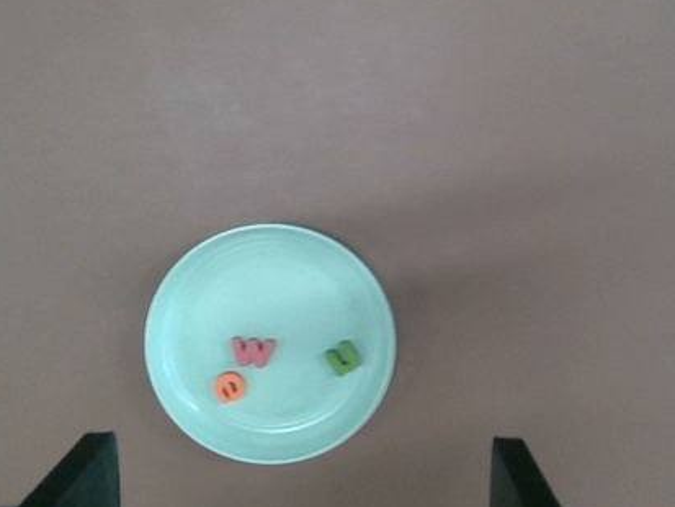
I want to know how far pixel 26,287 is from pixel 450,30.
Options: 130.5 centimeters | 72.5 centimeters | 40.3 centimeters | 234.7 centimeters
40.3 centimeters
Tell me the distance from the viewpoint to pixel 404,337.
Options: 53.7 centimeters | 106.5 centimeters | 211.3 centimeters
53.7 centimeters
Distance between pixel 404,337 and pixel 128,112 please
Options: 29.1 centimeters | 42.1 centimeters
29.1 centimeters
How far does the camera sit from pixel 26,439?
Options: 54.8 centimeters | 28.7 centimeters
54.8 centimeters
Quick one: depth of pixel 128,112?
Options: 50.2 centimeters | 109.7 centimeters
50.2 centimeters
